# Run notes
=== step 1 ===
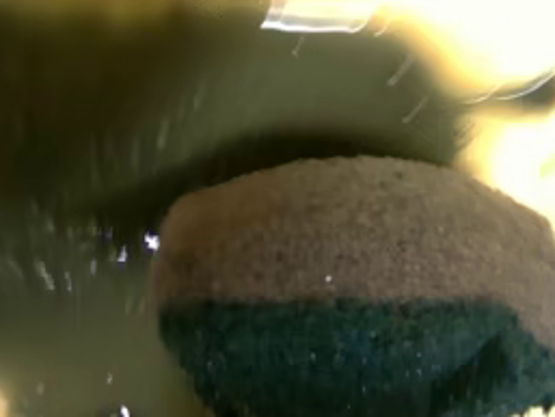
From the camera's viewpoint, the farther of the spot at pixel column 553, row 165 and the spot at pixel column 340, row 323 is the spot at pixel column 553, row 165.
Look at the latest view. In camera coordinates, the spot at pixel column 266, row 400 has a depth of 7.8 centimeters.
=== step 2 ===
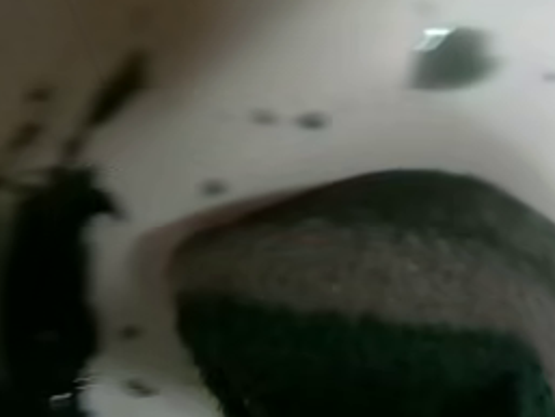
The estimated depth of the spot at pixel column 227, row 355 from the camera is 8.7 centimeters.
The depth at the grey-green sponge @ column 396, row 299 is 8.5 centimeters.
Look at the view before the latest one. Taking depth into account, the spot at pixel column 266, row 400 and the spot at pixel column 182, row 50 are 4.5 centimeters apart.
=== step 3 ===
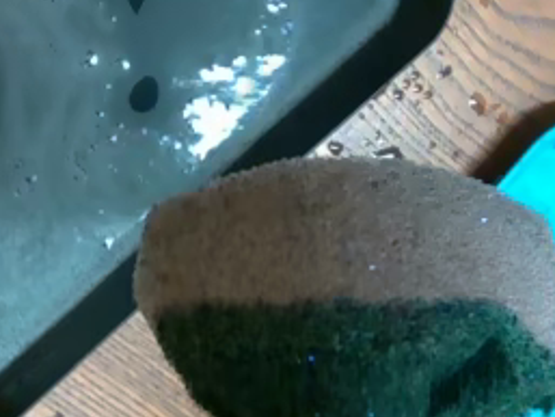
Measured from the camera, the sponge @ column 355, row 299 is 6.6 centimeters away.
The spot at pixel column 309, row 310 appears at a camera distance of 6.6 centimeters.
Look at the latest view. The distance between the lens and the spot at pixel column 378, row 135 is 30.3 centimeters.
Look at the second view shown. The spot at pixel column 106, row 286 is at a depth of 8.3 centimeters.
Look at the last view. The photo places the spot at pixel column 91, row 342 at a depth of 26.2 centimeters.
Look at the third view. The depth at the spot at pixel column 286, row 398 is 6.8 centimeters.
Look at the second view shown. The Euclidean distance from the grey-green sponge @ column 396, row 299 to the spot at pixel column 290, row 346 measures 1.4 centimeters.
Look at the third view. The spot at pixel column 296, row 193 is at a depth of 7.2 centimeters.
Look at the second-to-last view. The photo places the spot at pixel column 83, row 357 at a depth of 8.7 centimeters.
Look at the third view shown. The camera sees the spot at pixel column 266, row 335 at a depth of 6.8 centimeters.
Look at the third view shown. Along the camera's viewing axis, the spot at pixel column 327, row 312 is 6.6 centimeters out.
